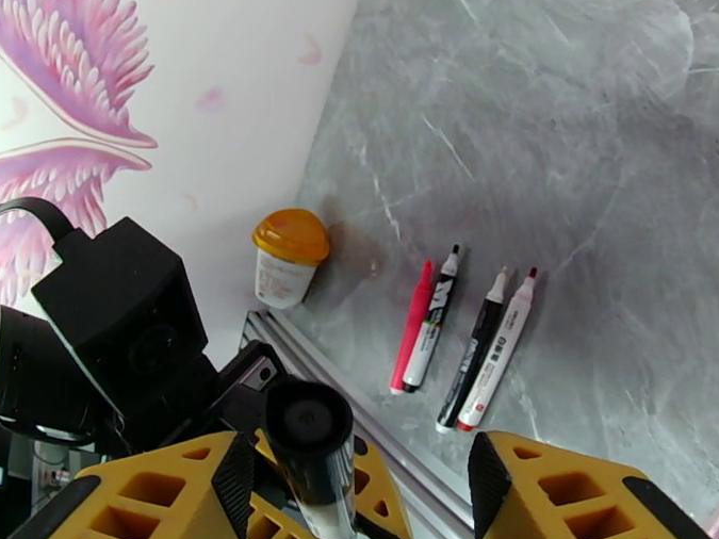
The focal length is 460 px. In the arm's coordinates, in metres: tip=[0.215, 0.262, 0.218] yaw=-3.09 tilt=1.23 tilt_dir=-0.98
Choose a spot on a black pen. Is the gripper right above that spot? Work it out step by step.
Black pen: pixel (486, 325)
Going straight down, the gripper lands at: (664, 407)
Gap right in the picture ~ -0.126 m
Gap up in the picture ~ 0.085 m
Picture right, in the arm's axes = (cos(yaw), sin(yaw)) = (cos(-3.09), sin(-3.09)) = (-0.999, -0.052)
Picture up, in the arm's axes = (-sin(yaw), cos(yaw)) = (0.052, -0.999)
Move = gap right * picture right + gap up * picture up = -0.126 * (-0.999, -0.052) + 0.085 * (0.052, -0.999) = (0.130, -0.078) m
Target = tip + move = (0.215, 0.262) + (0.130, -0.078) = (0.345, 0.184) m
Length of the move = sqrt(0.130**2 + (-0.078)**2) = 0.152 m
Lined up (within 0.02 m)? 0.152 >= 0.02, so no
